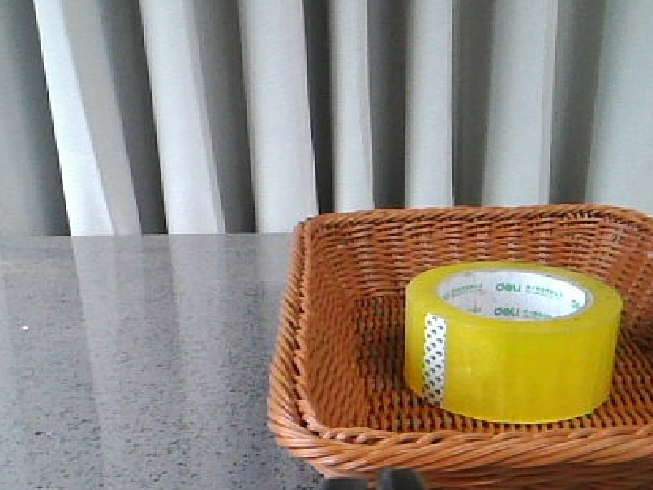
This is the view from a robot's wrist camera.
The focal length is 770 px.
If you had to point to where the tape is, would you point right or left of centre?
right
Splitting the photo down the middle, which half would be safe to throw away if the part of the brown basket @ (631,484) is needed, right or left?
left
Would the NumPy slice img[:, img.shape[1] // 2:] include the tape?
yes
